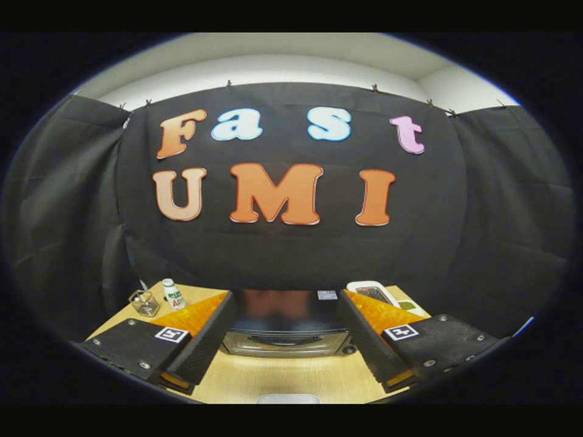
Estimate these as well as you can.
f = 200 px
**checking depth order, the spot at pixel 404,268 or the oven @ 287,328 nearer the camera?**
the oven @ 287,328

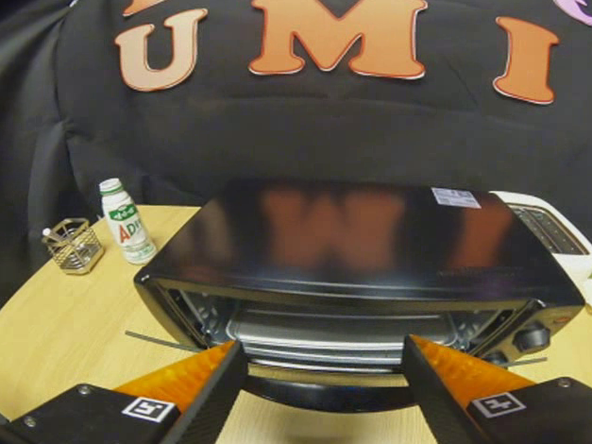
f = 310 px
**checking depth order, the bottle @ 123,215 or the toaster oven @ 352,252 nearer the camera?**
the toaster oven

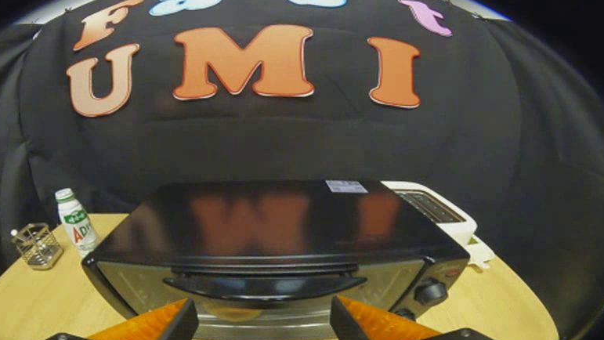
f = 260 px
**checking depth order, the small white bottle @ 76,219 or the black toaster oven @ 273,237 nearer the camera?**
the black toaster oven

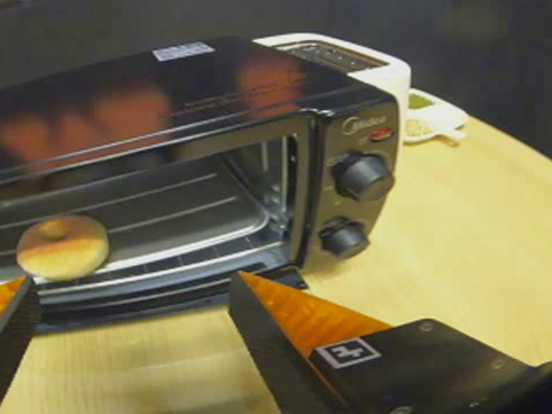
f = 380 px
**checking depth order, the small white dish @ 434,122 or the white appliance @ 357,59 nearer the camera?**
the white appliance

